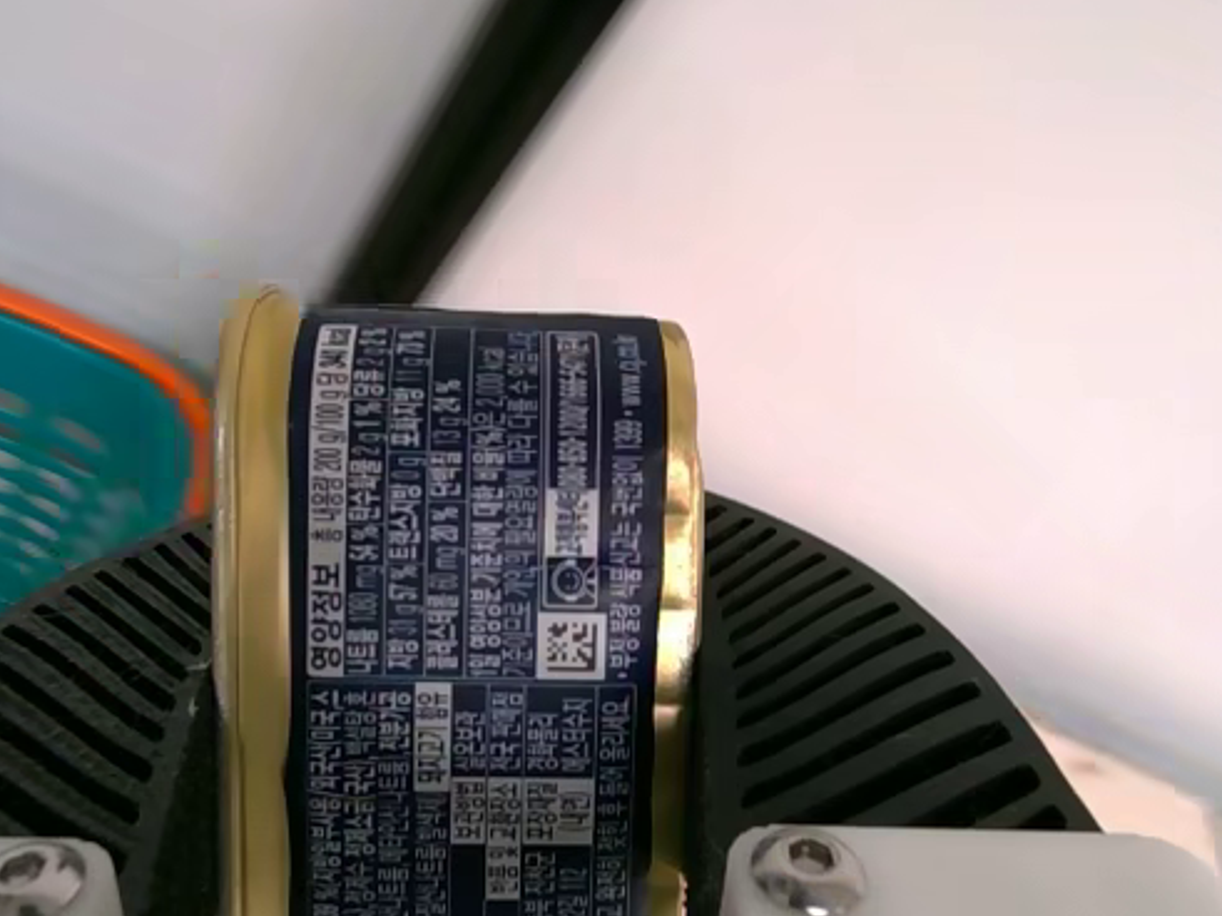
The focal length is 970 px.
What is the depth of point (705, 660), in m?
0.098
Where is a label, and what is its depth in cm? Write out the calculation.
Pixel: (474, 461)
Edge pixels: (292, 708), (651, 711)
Size in pixels = sqrt((651 - 292)^2 + (711 - 708)^2) = 359 px
Real size ≈ 3.5 cm
Distance = focal length * real size / size in pixels = 970 * 3.5 / 359 = 9.5 cm
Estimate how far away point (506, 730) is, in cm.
9.6
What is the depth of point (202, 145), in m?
0.410
